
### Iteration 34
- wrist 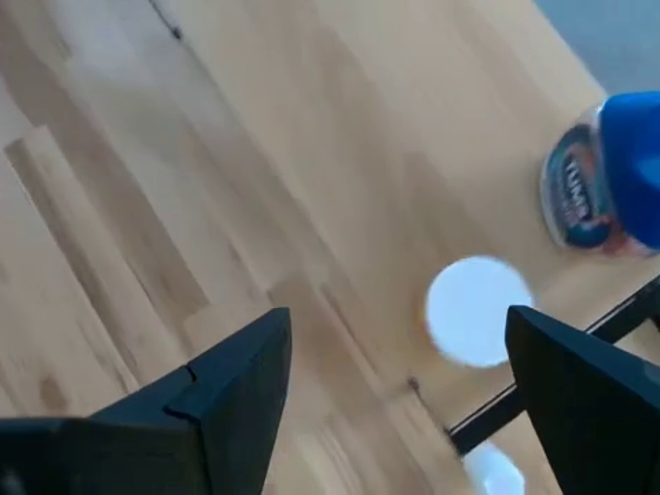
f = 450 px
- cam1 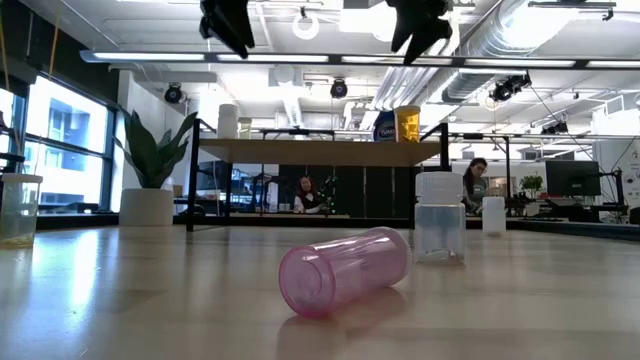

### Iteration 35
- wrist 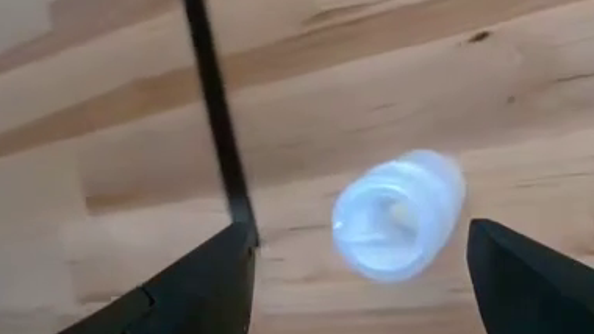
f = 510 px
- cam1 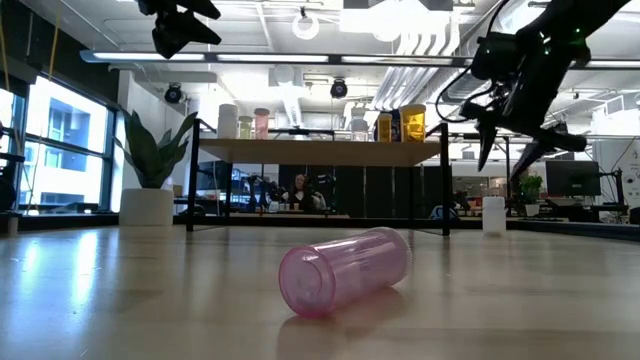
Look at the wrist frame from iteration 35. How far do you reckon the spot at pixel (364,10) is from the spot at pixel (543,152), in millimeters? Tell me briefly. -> Around 89 millimetres.
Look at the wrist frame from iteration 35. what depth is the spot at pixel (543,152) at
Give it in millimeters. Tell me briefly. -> Roughly 181 millimetres from the viewpoint.
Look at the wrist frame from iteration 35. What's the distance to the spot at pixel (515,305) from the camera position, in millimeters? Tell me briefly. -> 84 millimetres.
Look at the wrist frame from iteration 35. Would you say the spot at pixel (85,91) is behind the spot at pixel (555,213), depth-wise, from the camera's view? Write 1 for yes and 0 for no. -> 1
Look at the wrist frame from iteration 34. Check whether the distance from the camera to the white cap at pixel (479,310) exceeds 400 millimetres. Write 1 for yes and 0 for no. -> 0
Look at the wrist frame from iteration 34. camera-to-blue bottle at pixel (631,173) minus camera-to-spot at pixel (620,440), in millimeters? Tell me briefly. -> 105 millimetres more distance.
